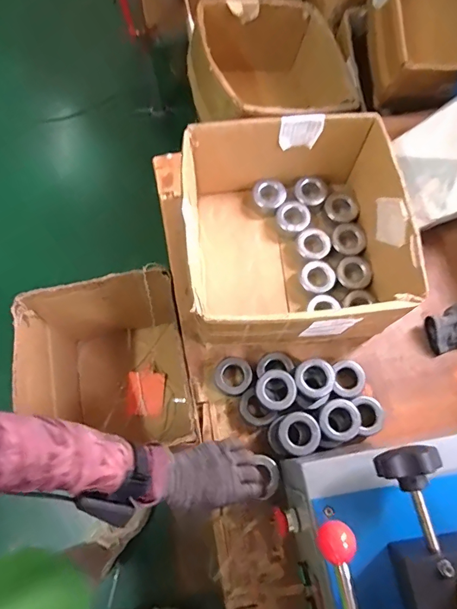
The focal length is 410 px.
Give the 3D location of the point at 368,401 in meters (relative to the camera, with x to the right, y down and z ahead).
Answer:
(0.221, 0.154, 0.643)

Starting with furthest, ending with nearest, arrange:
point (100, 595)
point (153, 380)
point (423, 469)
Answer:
1. point (100, 595)
2. point (153, 380)
3. point (423, 469)

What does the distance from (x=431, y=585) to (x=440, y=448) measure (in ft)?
0.485

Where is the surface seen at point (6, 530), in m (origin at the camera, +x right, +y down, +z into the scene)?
(-0.605, 0.614, 1.109)

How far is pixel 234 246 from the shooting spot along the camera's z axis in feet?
2.505

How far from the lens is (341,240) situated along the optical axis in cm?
76.2

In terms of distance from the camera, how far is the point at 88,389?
1.002 meters

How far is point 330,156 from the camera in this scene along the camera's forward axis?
69.0 centimetres

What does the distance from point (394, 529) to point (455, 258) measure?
0.512 meters

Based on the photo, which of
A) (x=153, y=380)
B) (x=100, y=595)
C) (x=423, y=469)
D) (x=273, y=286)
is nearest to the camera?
(x=423, y=469)

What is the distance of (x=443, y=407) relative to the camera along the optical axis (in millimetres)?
664

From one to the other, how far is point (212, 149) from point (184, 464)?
49.1 cm

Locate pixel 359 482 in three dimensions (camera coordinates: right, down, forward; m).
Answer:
(0.150, 0.204, 0.466)

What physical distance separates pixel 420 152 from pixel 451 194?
0.323 ft

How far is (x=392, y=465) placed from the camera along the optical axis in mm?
400

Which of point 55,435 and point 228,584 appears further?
point 228,584

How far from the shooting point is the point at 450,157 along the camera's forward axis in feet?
2.273

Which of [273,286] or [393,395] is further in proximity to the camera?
[273,286]

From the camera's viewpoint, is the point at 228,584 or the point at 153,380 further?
the point at 153,380

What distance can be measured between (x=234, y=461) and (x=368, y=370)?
0.975 ft

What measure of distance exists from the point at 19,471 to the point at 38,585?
1.452 ft

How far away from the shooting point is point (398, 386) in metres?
0.687

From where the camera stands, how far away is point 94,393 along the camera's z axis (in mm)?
1000
